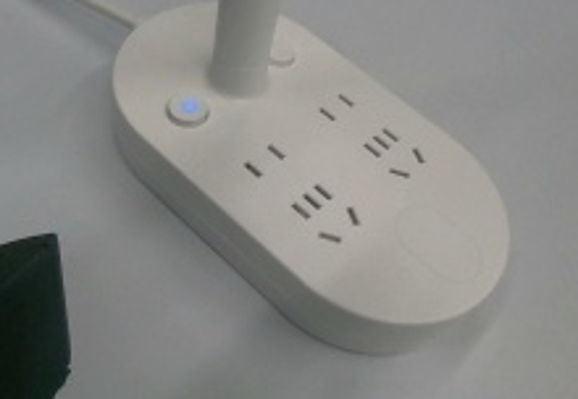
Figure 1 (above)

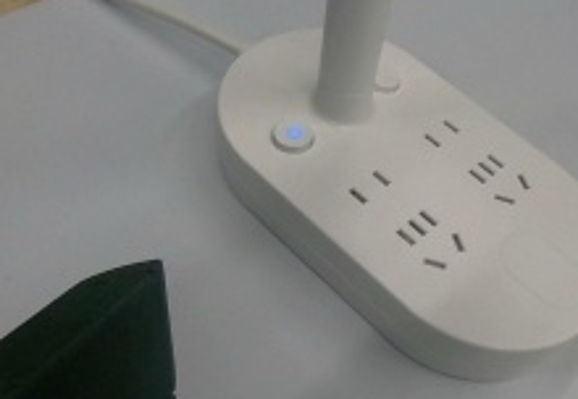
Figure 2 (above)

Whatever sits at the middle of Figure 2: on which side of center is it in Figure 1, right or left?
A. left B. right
A

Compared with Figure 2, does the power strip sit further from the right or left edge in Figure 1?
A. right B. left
A

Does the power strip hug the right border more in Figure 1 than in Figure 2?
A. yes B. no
B

